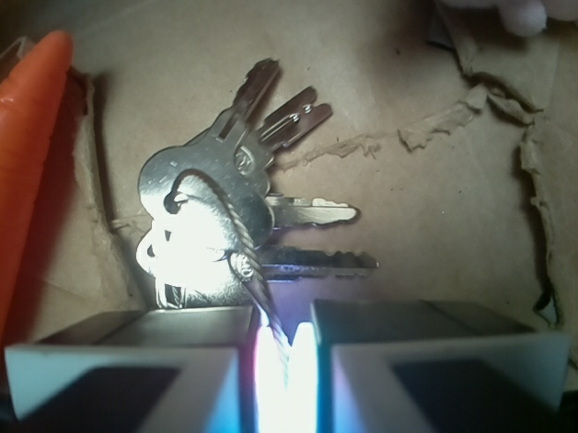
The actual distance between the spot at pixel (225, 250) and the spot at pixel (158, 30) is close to 0.064 m.
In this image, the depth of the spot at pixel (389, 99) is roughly 0.080 m.
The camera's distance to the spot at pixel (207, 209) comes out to 0.071 m.
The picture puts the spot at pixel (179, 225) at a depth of 0.071 m.
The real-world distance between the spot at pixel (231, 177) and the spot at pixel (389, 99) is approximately 0.046 m.
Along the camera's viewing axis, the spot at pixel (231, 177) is 0.073 m out.
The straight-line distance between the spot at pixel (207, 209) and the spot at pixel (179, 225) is 0.008 m.
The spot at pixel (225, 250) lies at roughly 0.071 m from the camera.
